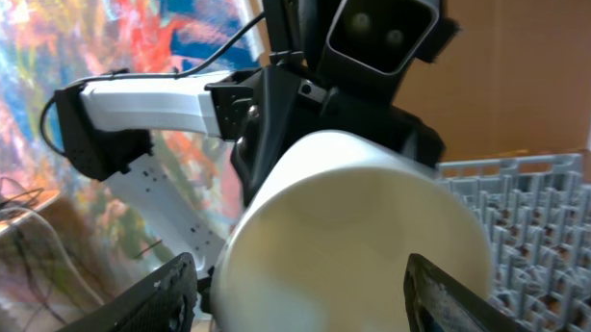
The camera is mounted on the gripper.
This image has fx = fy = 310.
* **farther from viewpoint point (83, 239) vs point (38, 66):** Point (83, 239)
* **point (281, 81) depth value:** 0.16 metres
* **more distant: point (373, 271) or point (7, 211):** Point (7, 211)
* **measured depth of point (78, 263):** 1.65 metres
* **line length point (38, 66) to point (83, 239):** 0.88 metres
* **point (139, 278) range from camera:** 1.64 metres
